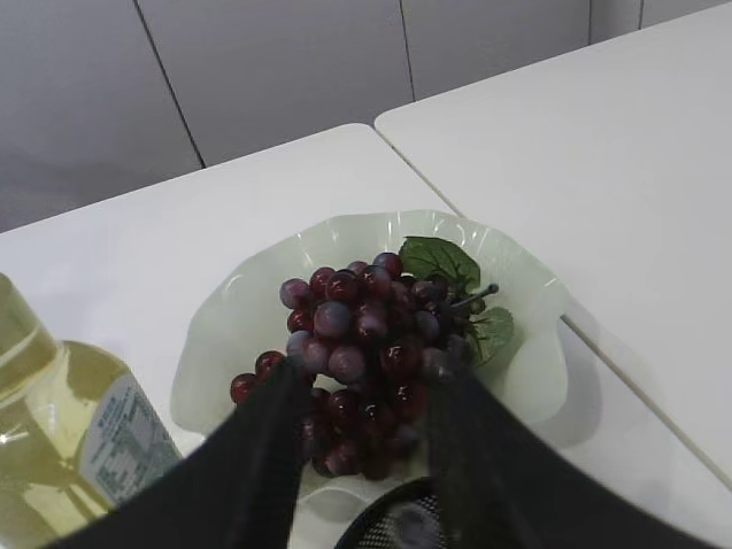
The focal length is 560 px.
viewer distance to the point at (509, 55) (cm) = 115
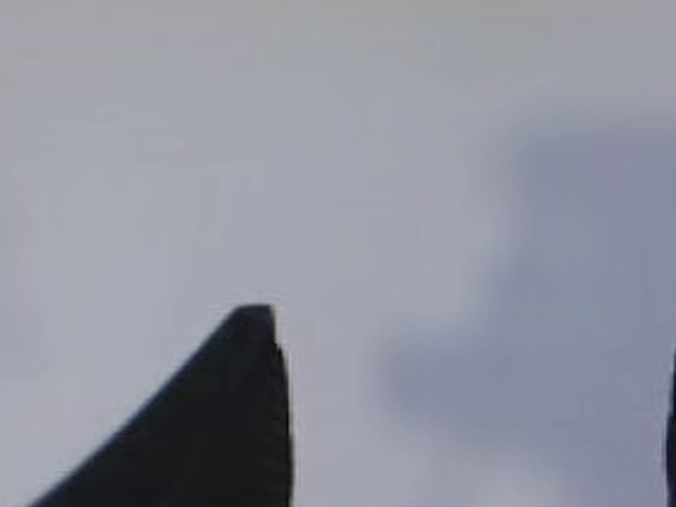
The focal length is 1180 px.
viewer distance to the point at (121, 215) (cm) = 46
